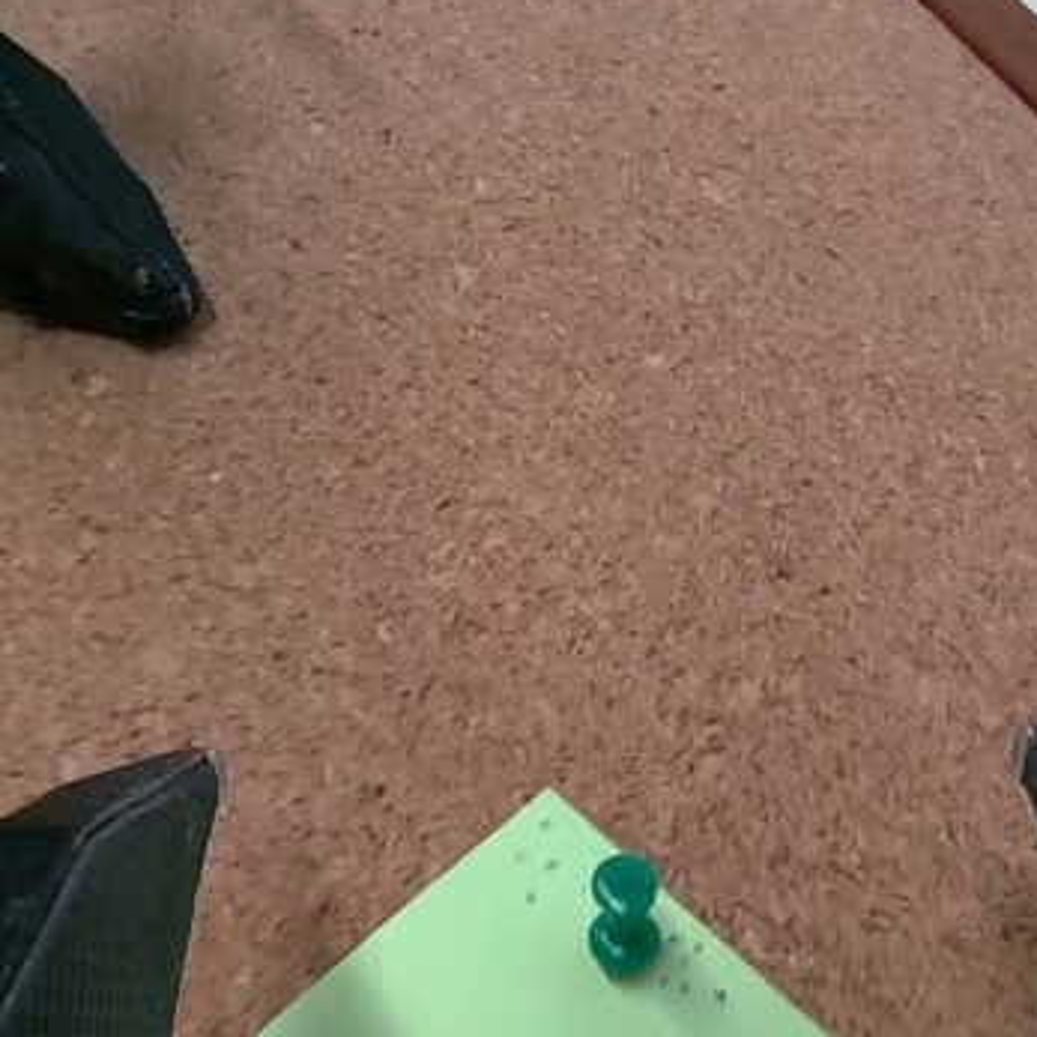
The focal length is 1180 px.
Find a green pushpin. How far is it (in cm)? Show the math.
Pixel: (623, 936)
Endpoints: (624, 853), (624, 978)
Size in pixels = 978 − 853 = 125 px
Physical size ≈ 1.4 cm
Distance = focal length × physical size / size in pixels = 1180 × 1.4 / 125 = 13.2 cm
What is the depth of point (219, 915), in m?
0.129
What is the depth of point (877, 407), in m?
0.176
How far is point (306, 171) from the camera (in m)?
0.208
